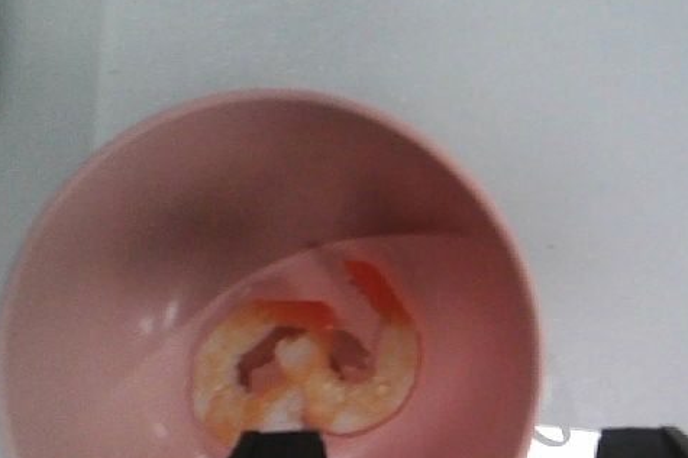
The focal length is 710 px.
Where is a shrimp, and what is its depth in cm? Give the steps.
Location: (312, 394)
Edge pixels: (276, 302), (332, 433)
Span in the image = sqrt((332 - 276)^2 + (433 - 302)^2) = 142 px
Physical span ≈ 4.5 cm
Depth = focal length * physical span / span in the image = 710 * 4.5 / 142 = 22.5 cm
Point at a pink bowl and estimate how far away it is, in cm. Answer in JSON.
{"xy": [232, 197], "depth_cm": 20.7}
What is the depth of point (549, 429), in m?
0.239
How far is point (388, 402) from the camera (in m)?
0.226
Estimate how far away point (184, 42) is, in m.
0.235
